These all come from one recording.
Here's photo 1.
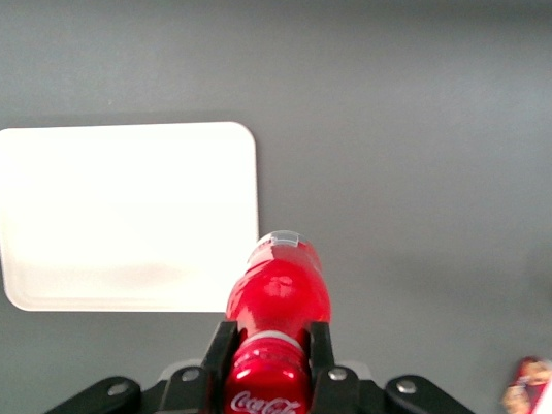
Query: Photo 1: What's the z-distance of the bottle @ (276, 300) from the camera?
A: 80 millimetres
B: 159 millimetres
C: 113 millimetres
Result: B
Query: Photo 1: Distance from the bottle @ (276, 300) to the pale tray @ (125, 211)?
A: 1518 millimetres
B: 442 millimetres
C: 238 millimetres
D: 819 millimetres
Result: B
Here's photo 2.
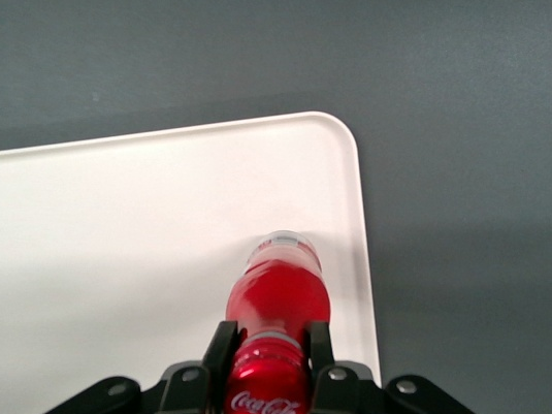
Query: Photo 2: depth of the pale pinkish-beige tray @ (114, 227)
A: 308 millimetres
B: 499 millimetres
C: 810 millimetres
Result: A
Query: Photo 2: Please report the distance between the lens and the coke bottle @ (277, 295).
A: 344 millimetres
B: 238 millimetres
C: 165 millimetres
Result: C
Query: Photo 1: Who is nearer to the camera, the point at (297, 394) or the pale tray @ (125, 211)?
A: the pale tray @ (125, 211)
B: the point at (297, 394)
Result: B
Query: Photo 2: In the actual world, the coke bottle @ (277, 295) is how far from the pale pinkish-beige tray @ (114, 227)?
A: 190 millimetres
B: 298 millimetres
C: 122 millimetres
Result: A
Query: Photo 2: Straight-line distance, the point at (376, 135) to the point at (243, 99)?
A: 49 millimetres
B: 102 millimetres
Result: B
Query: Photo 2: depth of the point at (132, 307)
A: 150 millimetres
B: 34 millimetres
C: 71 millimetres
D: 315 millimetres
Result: D
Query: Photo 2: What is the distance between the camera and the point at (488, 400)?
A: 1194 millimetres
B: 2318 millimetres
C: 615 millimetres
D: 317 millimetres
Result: D
